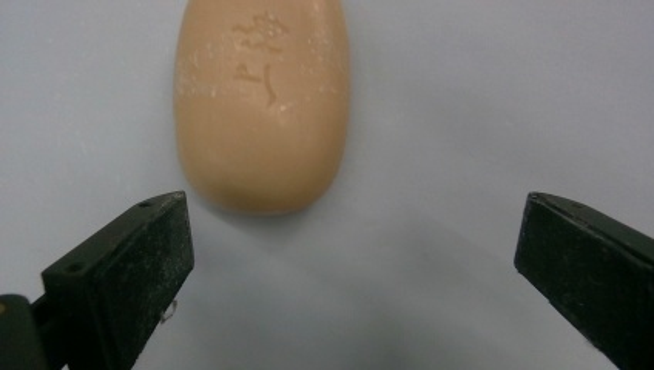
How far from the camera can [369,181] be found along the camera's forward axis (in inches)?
4.73

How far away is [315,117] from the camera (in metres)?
0.100

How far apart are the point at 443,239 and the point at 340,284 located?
0.130 feet

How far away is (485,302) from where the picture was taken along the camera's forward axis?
0.382 ft

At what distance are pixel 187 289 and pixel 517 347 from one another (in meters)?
0.115

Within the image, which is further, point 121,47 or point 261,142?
point 121,47

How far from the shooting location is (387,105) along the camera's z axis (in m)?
0.124

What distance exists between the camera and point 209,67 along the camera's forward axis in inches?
3.86

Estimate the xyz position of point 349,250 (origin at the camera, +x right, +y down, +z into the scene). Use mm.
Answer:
(8, 23, 117)

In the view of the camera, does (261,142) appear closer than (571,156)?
Yes

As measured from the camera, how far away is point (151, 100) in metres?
0.121

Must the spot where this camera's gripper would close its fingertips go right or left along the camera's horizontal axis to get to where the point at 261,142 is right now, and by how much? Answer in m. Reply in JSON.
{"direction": "left", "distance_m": 0.027}

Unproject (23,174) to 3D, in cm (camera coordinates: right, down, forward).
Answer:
(-10.5, -0.3, 11.6)

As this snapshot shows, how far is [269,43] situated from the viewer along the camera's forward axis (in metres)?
0.100

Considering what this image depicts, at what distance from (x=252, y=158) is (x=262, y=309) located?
0.053 m

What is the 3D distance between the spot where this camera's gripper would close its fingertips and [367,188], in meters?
0.011

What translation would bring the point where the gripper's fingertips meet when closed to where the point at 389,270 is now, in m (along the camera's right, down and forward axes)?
(0.013, 0.023, 0.004)

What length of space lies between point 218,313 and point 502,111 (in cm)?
12.5

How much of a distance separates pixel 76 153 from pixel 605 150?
0.636 ft

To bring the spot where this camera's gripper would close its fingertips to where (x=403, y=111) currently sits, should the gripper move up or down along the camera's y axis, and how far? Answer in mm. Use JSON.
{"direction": "up", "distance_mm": 34}

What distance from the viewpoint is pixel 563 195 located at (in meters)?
0.123

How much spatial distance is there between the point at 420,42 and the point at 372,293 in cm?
9.5

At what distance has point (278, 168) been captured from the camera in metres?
0.097

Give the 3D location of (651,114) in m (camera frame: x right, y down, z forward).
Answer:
(0.125, -0.027, 0.128)
